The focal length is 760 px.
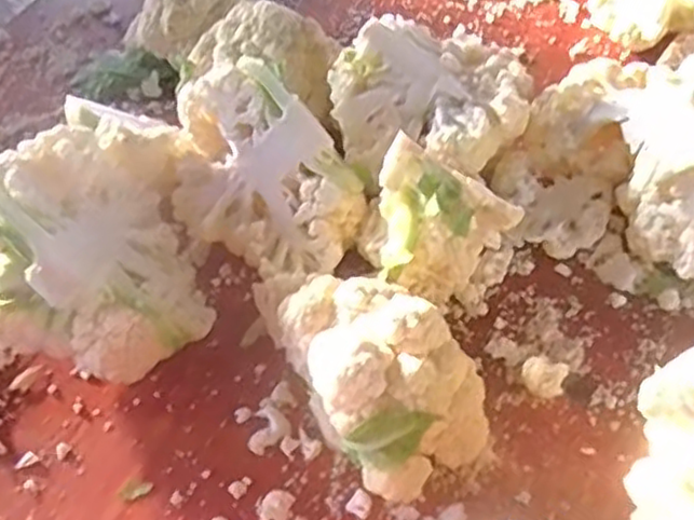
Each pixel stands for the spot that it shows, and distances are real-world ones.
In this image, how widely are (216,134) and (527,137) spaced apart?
23.9 centimetres

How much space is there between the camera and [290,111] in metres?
0.540

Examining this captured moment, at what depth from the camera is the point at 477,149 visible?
55.2 cm

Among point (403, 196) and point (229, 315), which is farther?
point (229, 315)

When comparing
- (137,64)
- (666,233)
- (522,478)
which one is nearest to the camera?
(522,478)

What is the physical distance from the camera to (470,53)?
0.617 meters

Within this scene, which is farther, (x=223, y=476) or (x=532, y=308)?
(x=532, y=308)

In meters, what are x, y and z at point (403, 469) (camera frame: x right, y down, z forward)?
(0.033, 0.121, 0.440)

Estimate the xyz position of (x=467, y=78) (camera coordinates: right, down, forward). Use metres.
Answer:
(0.094, -0.142, 0.590)

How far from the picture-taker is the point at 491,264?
1.830ft

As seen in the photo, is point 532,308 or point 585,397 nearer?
point 585,397

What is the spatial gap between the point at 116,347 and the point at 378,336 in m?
0.164

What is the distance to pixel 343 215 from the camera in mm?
536

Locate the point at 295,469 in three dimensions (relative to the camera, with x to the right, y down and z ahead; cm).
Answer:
(-3.2, 13.0, 47.4)

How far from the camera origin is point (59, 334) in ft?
1.582

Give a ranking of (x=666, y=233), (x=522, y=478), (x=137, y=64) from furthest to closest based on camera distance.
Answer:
(x=137, y=64)
(x=666, y=233)
(x=522, y=478)

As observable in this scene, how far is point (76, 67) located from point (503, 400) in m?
0.554

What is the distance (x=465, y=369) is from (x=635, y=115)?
0.805ft

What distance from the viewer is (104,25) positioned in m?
0.835

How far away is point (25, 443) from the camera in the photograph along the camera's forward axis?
498mm

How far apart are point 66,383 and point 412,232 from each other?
0.259 metres

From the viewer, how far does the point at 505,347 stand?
0.519m
